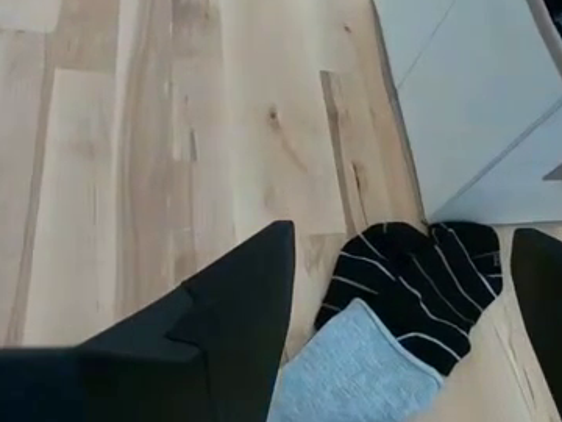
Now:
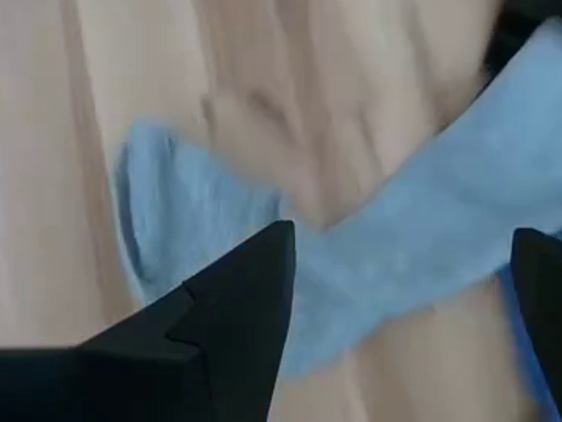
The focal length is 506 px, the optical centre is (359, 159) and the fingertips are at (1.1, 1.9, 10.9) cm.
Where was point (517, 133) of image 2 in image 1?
[328, 376]
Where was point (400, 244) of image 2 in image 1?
out of view
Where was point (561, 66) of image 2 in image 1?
[358, 331]
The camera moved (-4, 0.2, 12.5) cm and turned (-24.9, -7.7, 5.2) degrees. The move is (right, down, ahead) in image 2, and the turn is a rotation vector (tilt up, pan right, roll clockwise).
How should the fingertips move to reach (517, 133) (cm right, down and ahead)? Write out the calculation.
In image 1: (328, 376)
Lens distortion: small
With the camera's turn undone = (328, 376) rotated by (24.9, 7.7, -5.2) degrees = (405, 143)
Shift in x = 405 - 517 = -112 px
Pixels from centre = 405 - 359 = 46 px
Depth = (focal length × move right - pixels from centre × move ahead) / shift = (506 × (-4) - 46 × 12.5) / (-112) = (-2024 - 575) / (-112) = -2599 / (-112) = 23.2 cm
Right of the camera = (x - centre x) × depth / focal length = (517 - 359) × 23.2 / 506 = 7.2 cm
Down from the camera = (y - centre y) × depth / focal length = (133 - 159) × 23.2 / 506 = -1.2 cm
Offset = (right, down, depth) - fingertips = (7.2, -1.2, 23.2) - (1.1, 1.9, 10.9) = (6.1, -3.1, 12.3) cm
Between the fingers? no
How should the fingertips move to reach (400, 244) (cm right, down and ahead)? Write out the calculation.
In image 1: out of view, so can't triangulate
Depth ≈ 22.6 cm
Right of the camera = (x - centre x) × depth / focal length = (400 - 359) × 22.6 / 506 = 1.8 cm
Down from the camera = (y - centre y) × depth / focal length = (244 - 159) × 22.6 / 506 = 3.8 cm
Offset = (right, down, depth) - fingertips = (1.8, 3.8, 22.6) - (1.1, 1.9, 10.9) = (0.7, 1.9, 11.7) cm
Between the fingers? no
